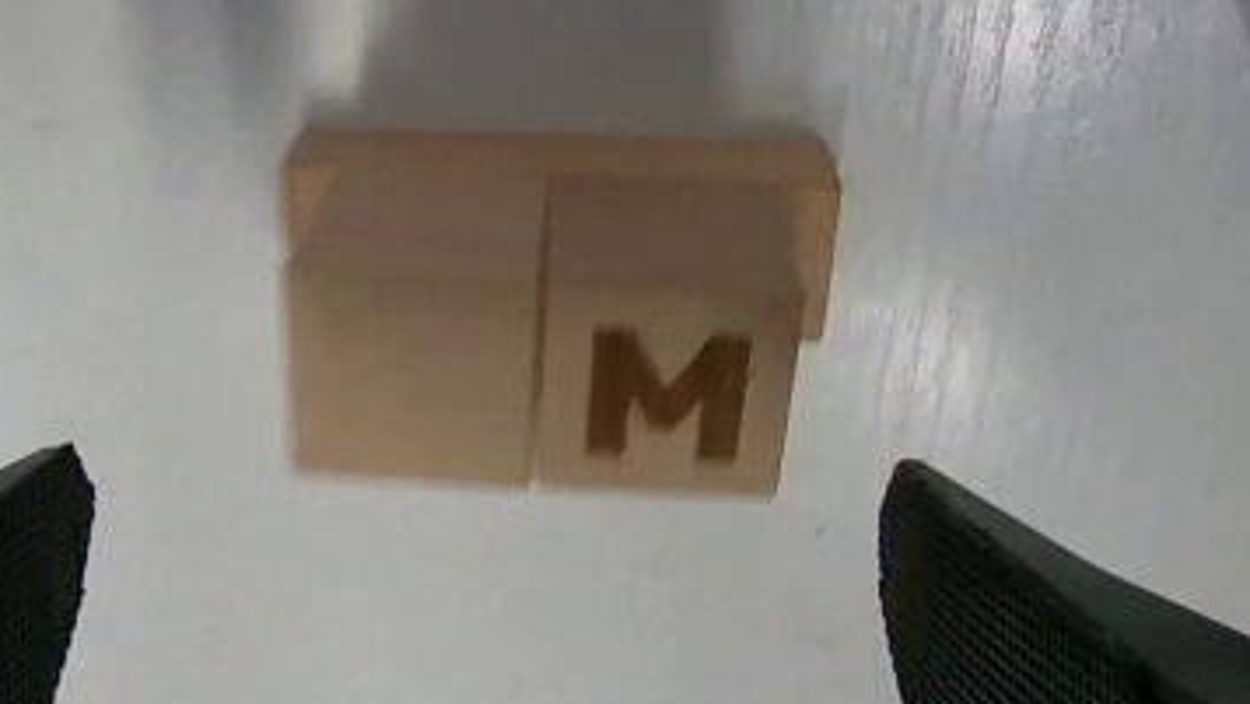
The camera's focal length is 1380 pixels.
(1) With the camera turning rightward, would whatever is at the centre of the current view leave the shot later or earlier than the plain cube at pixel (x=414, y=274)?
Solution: later
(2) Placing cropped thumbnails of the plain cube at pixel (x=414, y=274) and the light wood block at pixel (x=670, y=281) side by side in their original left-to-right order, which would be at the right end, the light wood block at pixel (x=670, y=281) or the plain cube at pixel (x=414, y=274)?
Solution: the light wood block
